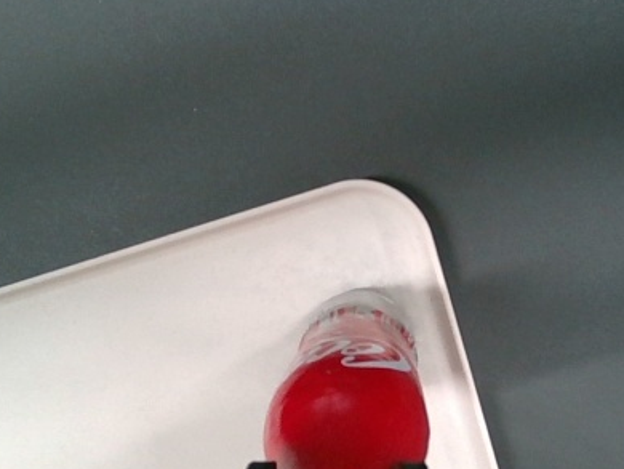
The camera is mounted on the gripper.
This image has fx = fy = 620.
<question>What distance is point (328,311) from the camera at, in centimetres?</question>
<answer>26.8 cm</answer>
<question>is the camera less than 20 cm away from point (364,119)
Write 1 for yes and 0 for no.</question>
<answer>0</answer>
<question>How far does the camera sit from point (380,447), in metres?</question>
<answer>0.149 m</answer>
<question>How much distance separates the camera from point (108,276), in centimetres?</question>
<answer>30.0 cm</answer>
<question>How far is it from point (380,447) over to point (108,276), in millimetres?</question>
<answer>192 mm</answer>
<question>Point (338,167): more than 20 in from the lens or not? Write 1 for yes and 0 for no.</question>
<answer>0</answer>
